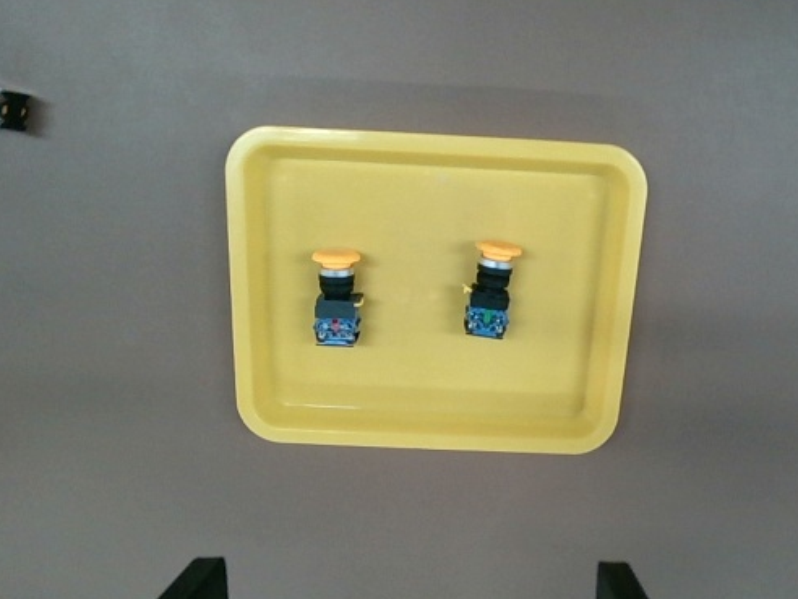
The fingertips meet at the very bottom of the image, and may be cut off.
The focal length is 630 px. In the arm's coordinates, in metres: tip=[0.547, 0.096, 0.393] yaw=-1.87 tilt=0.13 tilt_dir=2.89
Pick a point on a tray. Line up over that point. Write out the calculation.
Tray: at (409, 200)
Spot straight below the gripper: (441, 303)
Error right in the picture ≈ -0.024 m
Error up in the picture ≈ 0.089 m
Picture right, in the arm's axes = (cos(yaw), sin(yaw)) = (cos(-1.87), sin(-1.87)) = (-0.295, -0.956)
Picture up, in the arm's axes = (-sin(yaw), cos(yaw)) = (0.956, -0.295)
Move = error right × picture right + error up × picture up = -0.024 × (-0.295, -0.956) + 0.089 × (0.956, -0.295) = (0.092, -0.003) m
Goal = tip + move = (0.547, 0.096) + (0.092, -0.003) = (0.639, 0.093) m
Distance to move = √(0.092² + (-0.003)²) = 0.092 m
Lined up to begin with (within 0.02 m)? 0.092 ≥ 0.02, so no
